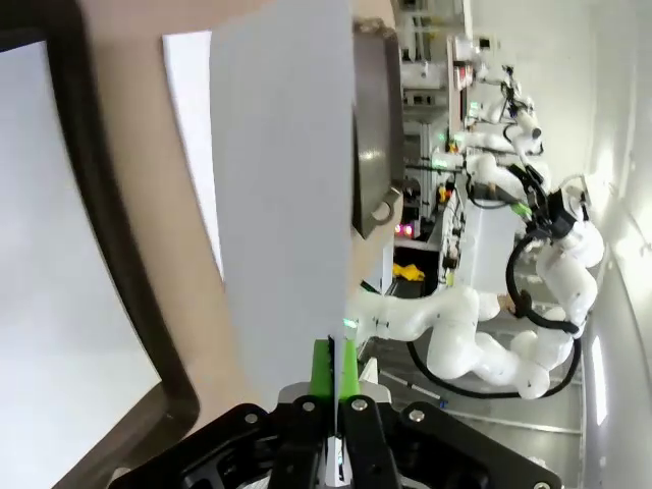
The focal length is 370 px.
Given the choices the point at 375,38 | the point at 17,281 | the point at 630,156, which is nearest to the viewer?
the point at 17,281

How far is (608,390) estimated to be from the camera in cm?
275.7

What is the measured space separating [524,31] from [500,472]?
4.963 metres

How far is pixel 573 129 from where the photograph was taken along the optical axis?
3.754 meters

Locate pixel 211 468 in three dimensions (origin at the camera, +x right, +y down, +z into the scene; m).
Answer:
(-0.029, 0.055, 0.078)

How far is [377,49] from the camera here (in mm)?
674

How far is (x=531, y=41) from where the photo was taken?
3.496 metres

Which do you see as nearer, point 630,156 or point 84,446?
point 84,446

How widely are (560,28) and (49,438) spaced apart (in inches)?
203.92

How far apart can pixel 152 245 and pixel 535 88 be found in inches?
191.59

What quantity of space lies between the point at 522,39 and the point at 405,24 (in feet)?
4.878

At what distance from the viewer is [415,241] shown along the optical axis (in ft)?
8.365

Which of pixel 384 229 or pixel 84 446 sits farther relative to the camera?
pixel 384 229

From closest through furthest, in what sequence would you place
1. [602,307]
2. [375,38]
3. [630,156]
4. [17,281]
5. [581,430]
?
1. [17,281]
2. [375,38]
3. [630,156]
4. [581,430]
5. [602,307]

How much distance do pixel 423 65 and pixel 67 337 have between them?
150.33 inches

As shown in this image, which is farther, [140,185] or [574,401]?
[574,401]

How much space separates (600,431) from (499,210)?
104.65 inches

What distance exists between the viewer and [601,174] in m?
3.551

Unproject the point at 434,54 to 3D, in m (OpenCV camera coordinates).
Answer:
(1.305, -2.316, 3.847)

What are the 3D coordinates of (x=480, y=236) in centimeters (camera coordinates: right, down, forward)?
(110.1, -8.1, 245.6)

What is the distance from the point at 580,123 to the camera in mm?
3665

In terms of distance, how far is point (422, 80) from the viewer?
11.826 feet

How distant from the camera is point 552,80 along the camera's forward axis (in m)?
3.616
